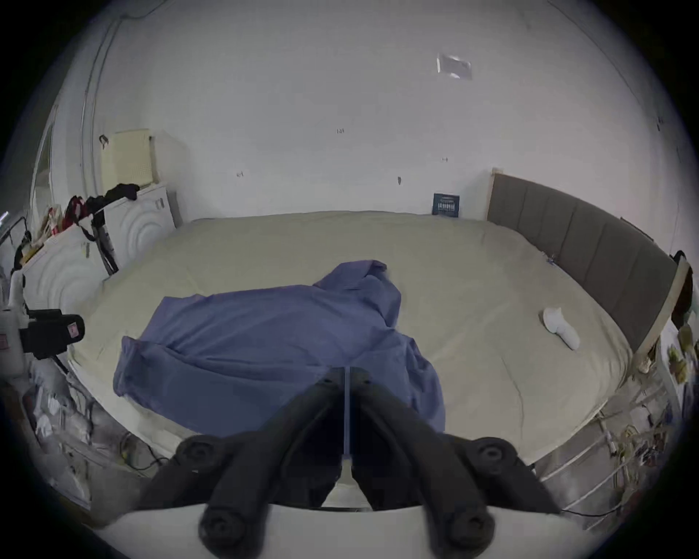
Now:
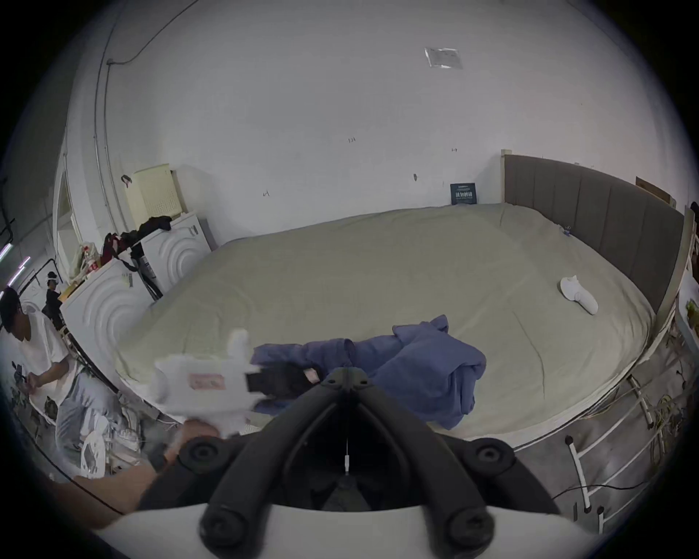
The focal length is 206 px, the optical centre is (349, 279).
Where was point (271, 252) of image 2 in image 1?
[234, 238]
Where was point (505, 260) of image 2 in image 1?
[485, 280]
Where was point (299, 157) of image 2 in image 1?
[282, 140]
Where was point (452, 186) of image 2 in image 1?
[436, 195]
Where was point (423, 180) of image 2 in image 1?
[407, 185]
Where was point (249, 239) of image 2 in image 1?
[216, 220]
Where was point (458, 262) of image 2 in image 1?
[435, 277]
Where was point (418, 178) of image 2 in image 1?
[402, 182]
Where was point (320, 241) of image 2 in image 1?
[288, 233]
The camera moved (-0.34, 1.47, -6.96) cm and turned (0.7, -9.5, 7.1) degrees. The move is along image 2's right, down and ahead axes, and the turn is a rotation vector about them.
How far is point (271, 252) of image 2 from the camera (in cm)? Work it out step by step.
Match in image 1: (234, 238)
Lens distortion: too large to triangulate
Depth: about 96.4 cm
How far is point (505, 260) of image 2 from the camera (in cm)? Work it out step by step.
Match in image 1: (485, 280)
Lens distortion: too large to triangulate
Depth: about 51.4 cm
